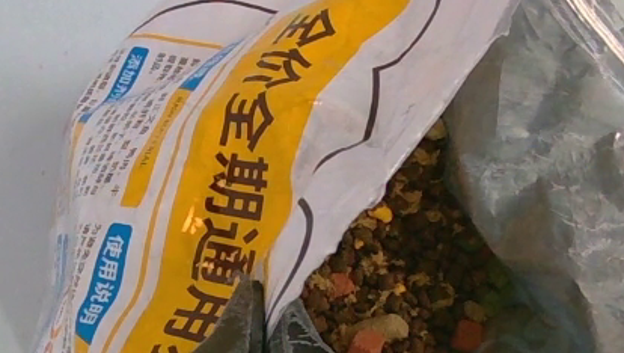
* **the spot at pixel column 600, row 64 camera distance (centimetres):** 18.6
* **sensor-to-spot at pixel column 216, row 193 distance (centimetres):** 16.3
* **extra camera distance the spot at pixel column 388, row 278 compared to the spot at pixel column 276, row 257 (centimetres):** 15.1
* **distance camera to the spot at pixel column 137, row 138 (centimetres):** 19.9
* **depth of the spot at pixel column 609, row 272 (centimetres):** 21.2
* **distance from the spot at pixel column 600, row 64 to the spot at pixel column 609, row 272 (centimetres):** 6.9
